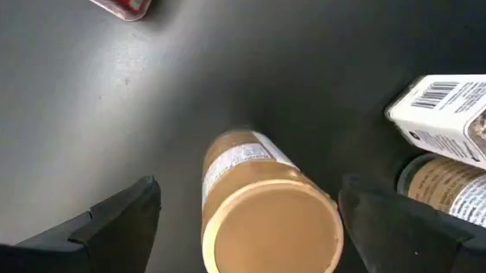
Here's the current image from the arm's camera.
**Suppose the camera faces due south. Is the white-lidded spice jar at pixel x=444, y=183 on the east or west side of the tan-lidded jar at pixel x=274, y=232?**
west

**Starting at the tan-lidded jar at pixel x=274, y=232 and applying the offset to the white-lidded spice jar at pixel x=444, y=183 twice, on which side of the white-lidded spice jar at pixel x=444, y=183 do you land, left or right?**
right

**Which would a tape measure from the camera show a bigger reading for, the tan-lidded jar at pixel x=274, y=232 or the white-lidded spice jar at pixel x=444, y=183?**
the white-lidded spice jar

**At a constant speed, which of the tan-lidded jar at pixel x=274, y=232 or the white-lidded spice jar at pixel x=444, y=183 would the camera reach sooner if heading straight for it?**
the tan-lidded jar

